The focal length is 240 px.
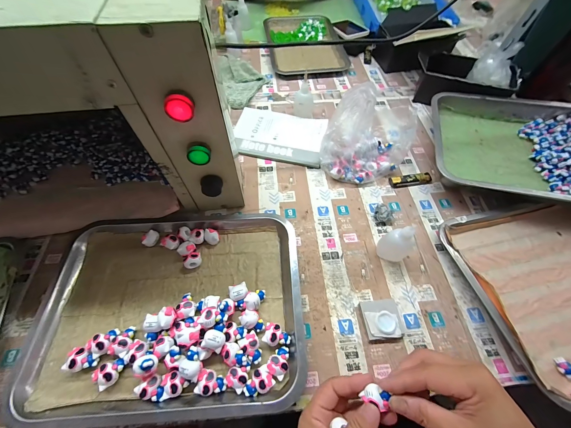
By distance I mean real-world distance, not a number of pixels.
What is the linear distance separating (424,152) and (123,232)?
58.8cm

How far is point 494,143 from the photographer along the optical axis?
493 millimetres

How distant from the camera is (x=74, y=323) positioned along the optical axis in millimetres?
328

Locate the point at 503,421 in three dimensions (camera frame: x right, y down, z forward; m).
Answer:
(0.171, 0.162, 0.189)

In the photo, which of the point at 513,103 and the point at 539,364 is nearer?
the point at 539,364

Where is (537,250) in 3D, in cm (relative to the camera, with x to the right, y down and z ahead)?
(41.1, 6.0, 39.4)

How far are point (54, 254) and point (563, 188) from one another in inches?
33.57

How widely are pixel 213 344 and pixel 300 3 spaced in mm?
1019

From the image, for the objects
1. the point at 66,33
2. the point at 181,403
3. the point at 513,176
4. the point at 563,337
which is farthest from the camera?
the point at 513,176

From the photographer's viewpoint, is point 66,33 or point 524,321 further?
point 524,321

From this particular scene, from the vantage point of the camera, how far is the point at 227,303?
318 mm

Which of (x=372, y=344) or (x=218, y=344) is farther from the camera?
(x=372, y=344)

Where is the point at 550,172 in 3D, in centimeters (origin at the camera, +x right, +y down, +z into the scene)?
(47.5, -7.5, 43.3)

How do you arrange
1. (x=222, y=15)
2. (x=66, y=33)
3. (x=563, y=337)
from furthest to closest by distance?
1. (x=222, y=15)
2. (x=563, y=337)
3. (x=66, y=33)

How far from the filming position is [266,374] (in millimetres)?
289

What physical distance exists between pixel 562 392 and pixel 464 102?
0.506 meters

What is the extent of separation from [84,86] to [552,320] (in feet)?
2.070

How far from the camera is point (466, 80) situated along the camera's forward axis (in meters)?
0.499

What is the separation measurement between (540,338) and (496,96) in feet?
1.491

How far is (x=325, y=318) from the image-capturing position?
0.341 m

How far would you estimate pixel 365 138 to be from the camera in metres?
0.453

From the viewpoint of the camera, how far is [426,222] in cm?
42.7

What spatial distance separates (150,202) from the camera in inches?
16.45
